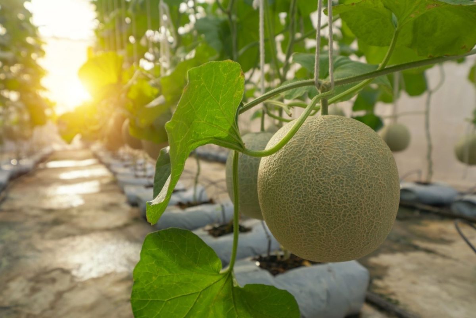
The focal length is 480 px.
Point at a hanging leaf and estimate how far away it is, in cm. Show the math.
Location: (201, 122)
Edges: (150, 222), (233, 62)
Size in pixels = √((233 - 150)² + (222 - 62)²) = 180 px
Physical size ≈ 16.3 cm
Distance from the camera = focal length · physical size / size in pixels = 480 · 16.3 / 180 = 43.5 cm
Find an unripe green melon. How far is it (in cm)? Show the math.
Location: (329, 189)
Edges: (329, 114), (331, 260)
Size in pixels = √((331 - 329)² + (260 - 114)²) = 146 px
Physical size ≈ 14.6 cm
Distance from the camera = focal length · physical size / size in pixels = 480 · 14.6 / 146 = 48.0 cm
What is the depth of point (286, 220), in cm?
49.1
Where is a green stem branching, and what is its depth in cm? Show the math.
Location: (235, 212)
Edges: (231, 272), (236, 152)
Size in pixels = √((236 - 231)² + (272 - 152)²) = 120 px
Physical size ≈ 13.1 cm
Distance from the camera = focal length · physical size / size in pixels = 480 · 13.1 / 120 = 52.4 cm
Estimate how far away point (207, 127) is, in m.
0.45
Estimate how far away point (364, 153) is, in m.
0.47
